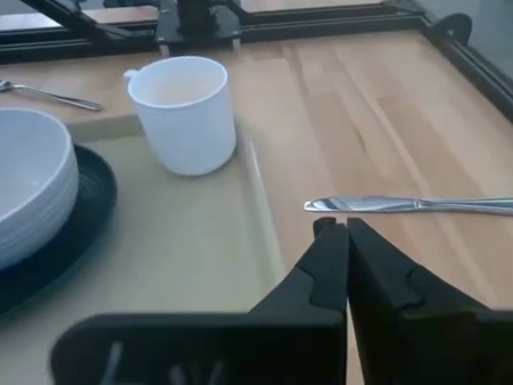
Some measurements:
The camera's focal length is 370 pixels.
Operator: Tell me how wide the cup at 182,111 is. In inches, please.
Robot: To grasp the cup at 182,111, the gripper must open about 3.2 inches.
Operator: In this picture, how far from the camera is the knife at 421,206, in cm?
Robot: In this image, the depth of the knife at 421,206 is roughly 35.0 centimetres.
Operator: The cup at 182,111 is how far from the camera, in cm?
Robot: In this image, the depth of the cup at 182,111 is roughly 30.3 centimetres.
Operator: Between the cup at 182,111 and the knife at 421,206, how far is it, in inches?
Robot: Going straight from the knife at 421,206 to the cup at 182,111 covers 9.1 inches.
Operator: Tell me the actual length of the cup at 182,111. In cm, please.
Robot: The real-world length of the cup at 182,111 comes to approximately 11.6 centimetres.
